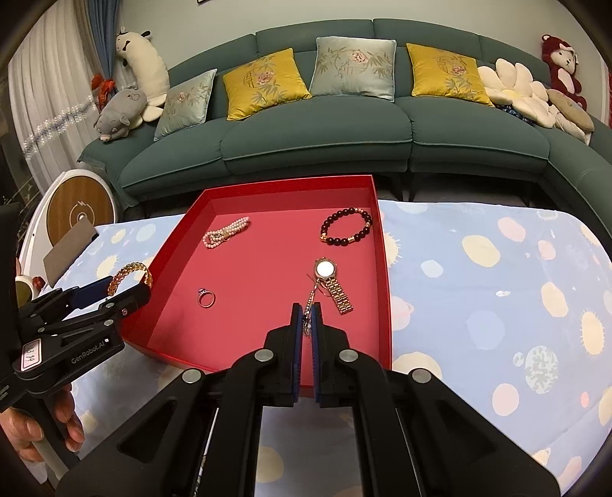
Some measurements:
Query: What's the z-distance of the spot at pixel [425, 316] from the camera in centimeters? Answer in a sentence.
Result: The distance between the camera and the spot at pixel [425, 316] comes out to 18.3cm.
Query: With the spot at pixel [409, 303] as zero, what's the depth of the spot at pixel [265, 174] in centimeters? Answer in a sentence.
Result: Depth-wise, the spot at pixel [265, 174] exceeds the spot at pixel [409, 303] by 67.4cm.
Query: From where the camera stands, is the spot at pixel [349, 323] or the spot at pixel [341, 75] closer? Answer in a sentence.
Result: Of the spot at pixel [349, 323] and the spot at pixel [341, 75], the lower depth value goes to the spot at pixel [349, 323].
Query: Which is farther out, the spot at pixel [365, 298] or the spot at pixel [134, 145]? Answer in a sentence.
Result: Between the spot at pixel [365, 298] and the spot at pixel [134, 145], the greater distance from the camera belongs to the spot at pixel [134, 145].
